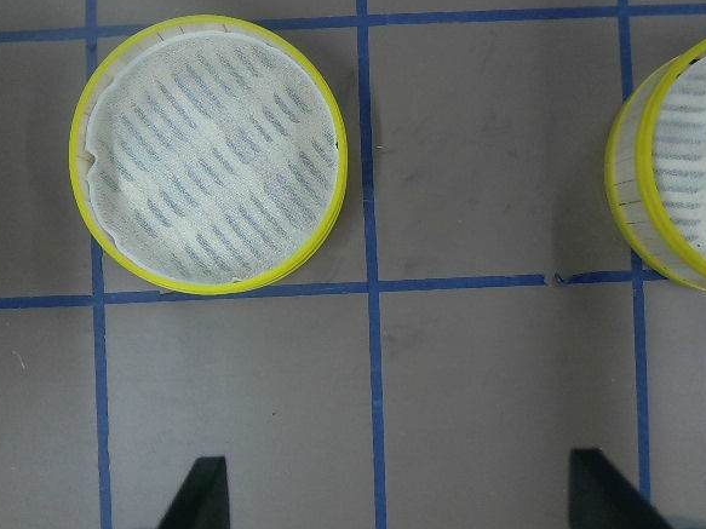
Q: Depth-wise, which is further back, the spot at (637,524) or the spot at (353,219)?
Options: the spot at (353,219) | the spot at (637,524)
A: the spot at (353,219)
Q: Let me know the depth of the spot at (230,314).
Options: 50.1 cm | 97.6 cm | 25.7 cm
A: 50.1 cm
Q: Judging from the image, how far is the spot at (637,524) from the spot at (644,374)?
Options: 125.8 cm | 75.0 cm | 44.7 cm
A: 44.7 cm
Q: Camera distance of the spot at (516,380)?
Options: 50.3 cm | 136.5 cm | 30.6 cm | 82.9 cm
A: 50.3 cm
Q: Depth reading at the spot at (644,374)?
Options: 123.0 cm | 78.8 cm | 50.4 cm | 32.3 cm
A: 50.4 cm
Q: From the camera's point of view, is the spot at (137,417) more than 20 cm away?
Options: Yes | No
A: Yes
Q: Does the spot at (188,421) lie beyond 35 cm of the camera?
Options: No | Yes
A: Yes
